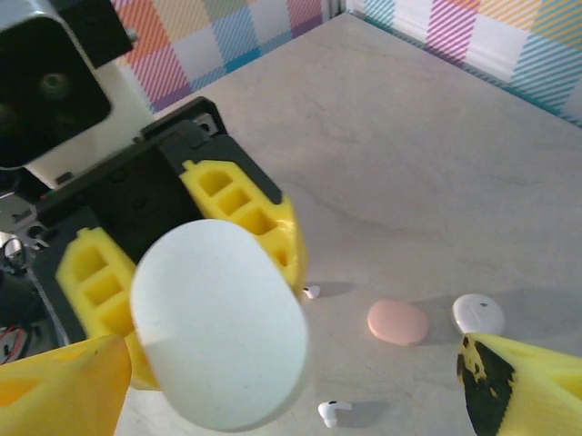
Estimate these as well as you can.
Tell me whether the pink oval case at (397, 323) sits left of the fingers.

No

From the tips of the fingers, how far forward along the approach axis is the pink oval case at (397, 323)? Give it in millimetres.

About 211 mm

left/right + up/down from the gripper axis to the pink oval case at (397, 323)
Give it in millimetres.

111 mm to the right, 183 mm down

